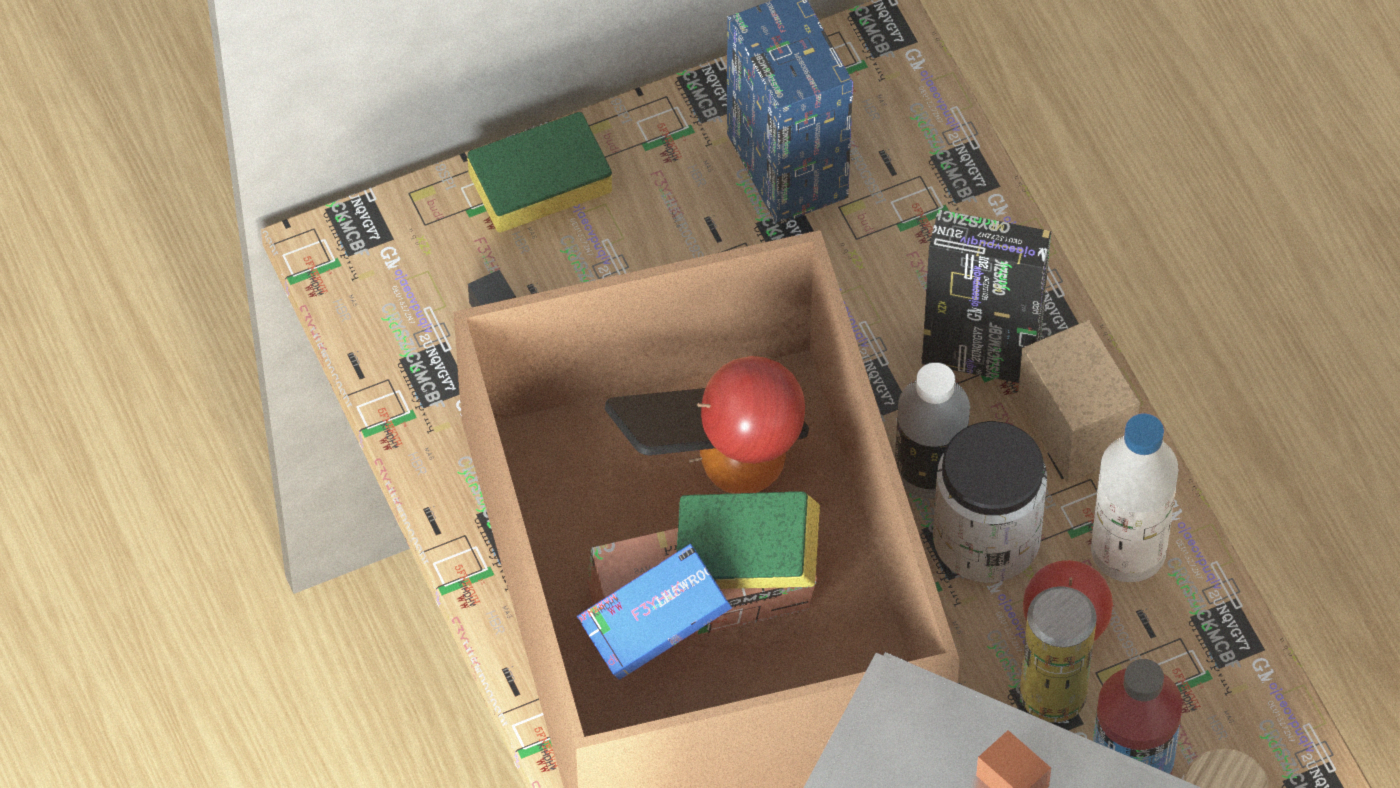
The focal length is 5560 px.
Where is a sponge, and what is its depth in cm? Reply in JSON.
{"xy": [539, 171], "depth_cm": 461.5}
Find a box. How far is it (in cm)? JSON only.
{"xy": [1075, 398], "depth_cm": 444.0}
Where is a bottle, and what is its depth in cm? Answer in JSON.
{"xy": [928, 426], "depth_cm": 440.3}
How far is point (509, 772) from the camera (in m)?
5.088
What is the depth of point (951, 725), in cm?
402.2
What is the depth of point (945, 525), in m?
4.404
